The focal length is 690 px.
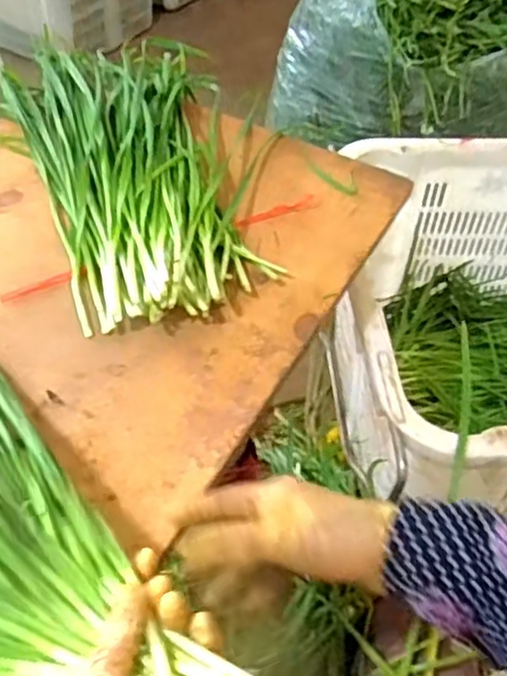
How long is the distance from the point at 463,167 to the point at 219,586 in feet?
2.251

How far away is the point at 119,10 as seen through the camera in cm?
204.6

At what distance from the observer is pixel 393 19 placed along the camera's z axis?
1242 millimetres

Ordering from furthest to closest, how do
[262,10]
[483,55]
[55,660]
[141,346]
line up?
[262,10], [483,55], [141,346], [55,660]

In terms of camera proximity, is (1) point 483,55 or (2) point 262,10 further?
(2) point 262,10

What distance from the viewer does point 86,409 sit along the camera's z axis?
542 millimetres

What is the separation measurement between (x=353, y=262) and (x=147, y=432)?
26.3 centimetres

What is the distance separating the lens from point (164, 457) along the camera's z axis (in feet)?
1.698

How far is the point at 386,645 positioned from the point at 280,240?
1.223 feet

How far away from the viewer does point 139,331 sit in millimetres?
594

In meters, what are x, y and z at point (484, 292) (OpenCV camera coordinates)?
(0.359, -0.070, 1.076)

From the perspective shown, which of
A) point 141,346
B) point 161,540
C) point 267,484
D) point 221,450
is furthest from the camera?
point 141,346

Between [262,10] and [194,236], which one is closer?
[194,236]

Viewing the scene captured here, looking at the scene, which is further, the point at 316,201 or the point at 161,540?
the point at 316,201

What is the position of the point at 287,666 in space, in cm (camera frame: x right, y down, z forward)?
(2.9, 28.1, 59.5)

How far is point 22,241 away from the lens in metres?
0.665

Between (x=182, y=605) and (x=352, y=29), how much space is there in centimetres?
120.0

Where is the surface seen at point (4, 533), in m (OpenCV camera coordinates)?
(-0.149, 0.117, 0.414)

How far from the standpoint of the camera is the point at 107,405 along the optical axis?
0.545 metres

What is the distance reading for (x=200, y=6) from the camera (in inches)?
88.20

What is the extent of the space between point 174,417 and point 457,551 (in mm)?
252

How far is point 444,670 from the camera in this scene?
558 mm

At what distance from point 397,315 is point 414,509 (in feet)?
2.307
